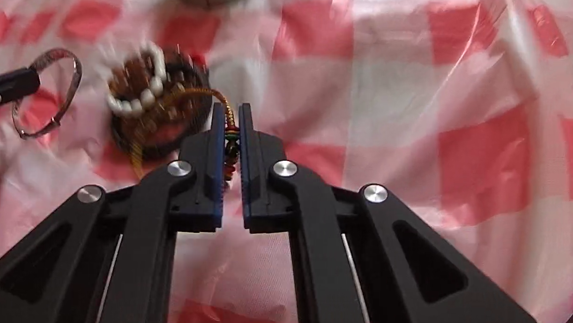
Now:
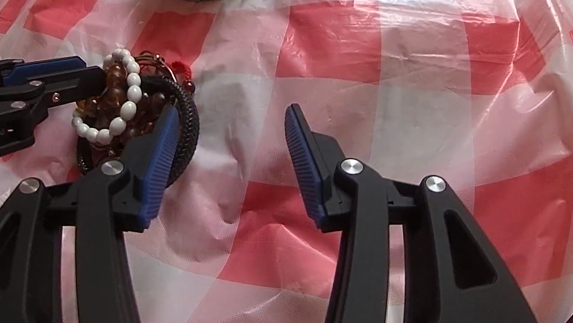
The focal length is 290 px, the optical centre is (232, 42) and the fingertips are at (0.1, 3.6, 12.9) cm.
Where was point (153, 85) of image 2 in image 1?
[176, 66]
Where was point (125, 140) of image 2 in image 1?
[154, 112]
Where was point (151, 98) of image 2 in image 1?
[173, 77]
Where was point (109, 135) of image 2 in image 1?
[142, 109]
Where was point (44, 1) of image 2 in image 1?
[72, 13]
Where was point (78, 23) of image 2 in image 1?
[106, 29]
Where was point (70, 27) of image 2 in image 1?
[99, 33]
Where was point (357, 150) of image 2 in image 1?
[337, 113]
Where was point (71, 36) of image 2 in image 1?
[100, 40]
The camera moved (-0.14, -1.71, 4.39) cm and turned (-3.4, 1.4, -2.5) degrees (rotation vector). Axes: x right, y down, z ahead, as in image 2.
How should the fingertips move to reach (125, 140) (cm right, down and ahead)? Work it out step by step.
In image 1: (154, 112)
Lens distortion: too large to triangulate
Depth by eye ≈ 14.0 cm
Right of the camera ≈ -5.7 cm
Down from the camera ≈ 5.1 cm
From the fingertips = (right, down, depth) - fingertips = (-5.7, 5.1, 14.0) - (0.1, 3.6, 12.9) = (-5.8, 1.5, 1.1) cm
Would closing now pinch that exact spot? no
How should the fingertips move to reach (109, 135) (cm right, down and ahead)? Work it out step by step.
In image 1: (142, 109)
Lens distortion: too large to triangulate
Depth by eye ≈ 13.6 cm
Right of the camera ≈ -6.4 cm
Down from the camera ≈ 4.8 cm
From the fingertips = (right, down, depth) - fingertips = (-6.4, 4.8, 13.6) - (0.1, 3.6, 12.9) = (-6.5, 1.2, 0.7) cm
Would closing now pinch that exact spot? no
